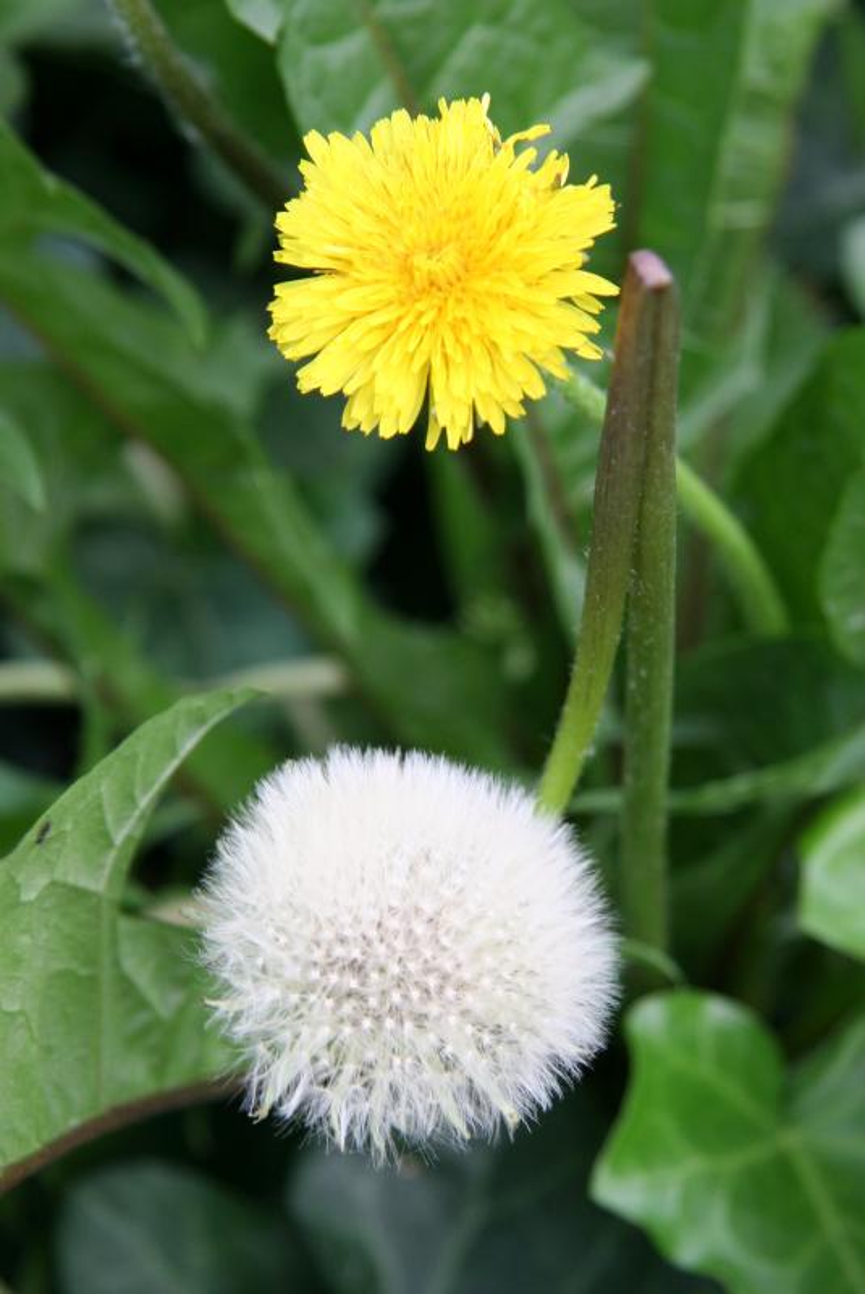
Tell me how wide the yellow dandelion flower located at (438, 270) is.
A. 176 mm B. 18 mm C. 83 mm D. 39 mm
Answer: D
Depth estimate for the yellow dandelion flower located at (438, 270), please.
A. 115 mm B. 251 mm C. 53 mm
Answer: B
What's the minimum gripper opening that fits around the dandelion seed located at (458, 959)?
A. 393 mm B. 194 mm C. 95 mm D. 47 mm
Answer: D
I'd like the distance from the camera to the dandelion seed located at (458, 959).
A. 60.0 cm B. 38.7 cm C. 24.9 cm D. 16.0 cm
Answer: C
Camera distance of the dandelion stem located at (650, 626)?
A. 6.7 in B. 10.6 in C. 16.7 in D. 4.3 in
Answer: B
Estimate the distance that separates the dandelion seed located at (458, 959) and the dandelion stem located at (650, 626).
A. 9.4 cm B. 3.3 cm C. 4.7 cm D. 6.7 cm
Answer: C
